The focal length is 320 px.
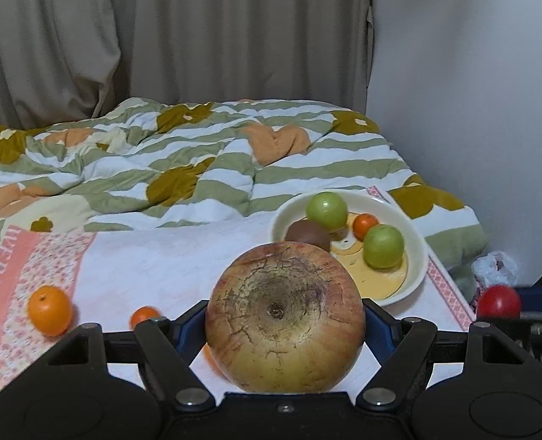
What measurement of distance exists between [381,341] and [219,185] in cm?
67.4

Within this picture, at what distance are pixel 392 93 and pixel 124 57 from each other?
1.153 meters

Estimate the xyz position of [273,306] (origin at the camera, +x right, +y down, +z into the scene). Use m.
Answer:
(0.001, 0.033, 0.117)

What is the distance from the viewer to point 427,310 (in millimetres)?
332

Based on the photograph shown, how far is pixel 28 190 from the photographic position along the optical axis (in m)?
0.754

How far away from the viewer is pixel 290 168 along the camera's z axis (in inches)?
35.97

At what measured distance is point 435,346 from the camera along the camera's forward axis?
0.286ft

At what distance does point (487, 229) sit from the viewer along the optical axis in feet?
2.610

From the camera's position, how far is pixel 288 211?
421 mm

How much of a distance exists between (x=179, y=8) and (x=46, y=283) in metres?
1.246

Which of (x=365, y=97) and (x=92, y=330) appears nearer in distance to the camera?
(x=92, y=330)

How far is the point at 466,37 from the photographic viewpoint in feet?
2.322

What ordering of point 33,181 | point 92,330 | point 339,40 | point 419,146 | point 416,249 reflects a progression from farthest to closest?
point 339,40 > point 419,146 > point 33,181 > point 416,249 > point 92,330

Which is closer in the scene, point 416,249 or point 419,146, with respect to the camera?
point 416,249

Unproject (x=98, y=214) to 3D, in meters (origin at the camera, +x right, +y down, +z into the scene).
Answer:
(-0.442, -0.017, 0.727)

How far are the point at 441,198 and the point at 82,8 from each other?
1.398 metres

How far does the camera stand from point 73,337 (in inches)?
3.26
